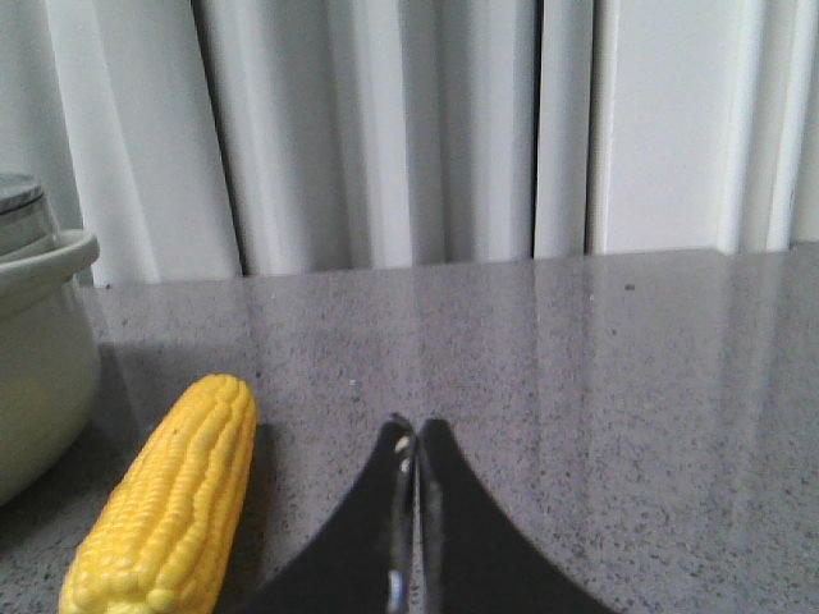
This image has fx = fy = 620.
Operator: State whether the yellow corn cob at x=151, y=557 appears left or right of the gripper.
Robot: Left
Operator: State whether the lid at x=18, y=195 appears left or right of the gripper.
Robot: Left
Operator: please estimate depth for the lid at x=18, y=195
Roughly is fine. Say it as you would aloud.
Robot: Twenty-nine centimetres
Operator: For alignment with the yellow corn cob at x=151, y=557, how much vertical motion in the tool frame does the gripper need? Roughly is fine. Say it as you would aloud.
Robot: Eight centimetres down
